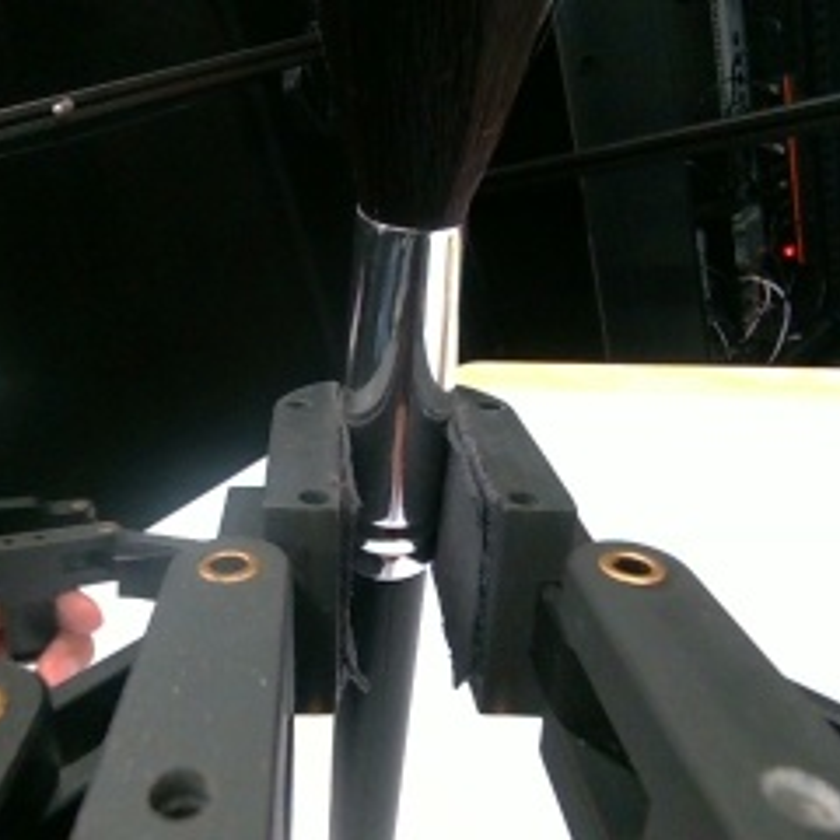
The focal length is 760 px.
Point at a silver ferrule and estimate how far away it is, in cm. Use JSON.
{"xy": [407, 260], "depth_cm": 8.4}
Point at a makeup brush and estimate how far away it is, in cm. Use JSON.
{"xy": [428, 57], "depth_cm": 6.8}
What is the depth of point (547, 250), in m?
1.466
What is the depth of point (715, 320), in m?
1.673
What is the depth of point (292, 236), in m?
1.435
